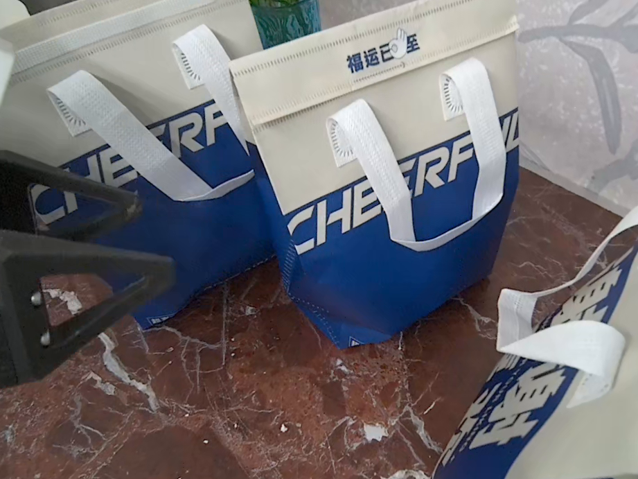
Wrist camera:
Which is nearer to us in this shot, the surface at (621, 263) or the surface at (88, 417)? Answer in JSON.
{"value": "surface at (621, 263)"}
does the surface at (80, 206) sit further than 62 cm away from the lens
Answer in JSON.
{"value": false}
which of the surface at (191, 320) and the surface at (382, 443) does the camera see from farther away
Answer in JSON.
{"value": "surface at (191, 320)"}
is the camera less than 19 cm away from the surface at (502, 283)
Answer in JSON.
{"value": false}
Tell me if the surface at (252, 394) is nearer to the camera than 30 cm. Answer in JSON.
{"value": false}
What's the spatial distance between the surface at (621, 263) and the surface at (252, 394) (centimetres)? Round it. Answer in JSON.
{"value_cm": 32}
